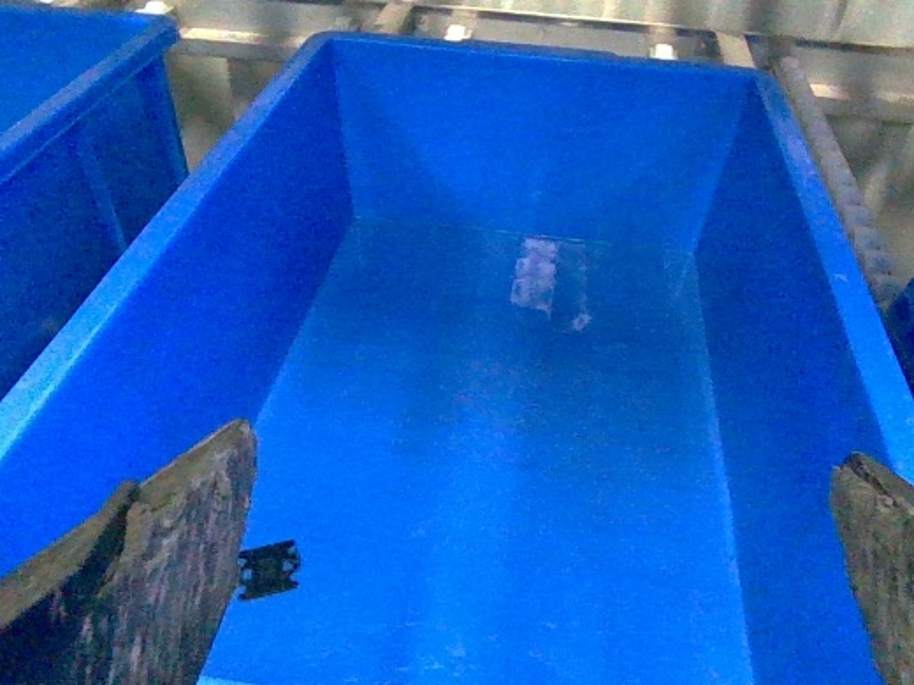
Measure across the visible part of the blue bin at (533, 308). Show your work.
Actual size ≈ 35.3 cm
Opposite edges: (27, 374), (900, 374)
Size in pixels = 900 - 27 = 873 px
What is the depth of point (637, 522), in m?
0.425
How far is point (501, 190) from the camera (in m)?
0.637
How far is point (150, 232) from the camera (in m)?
0.353
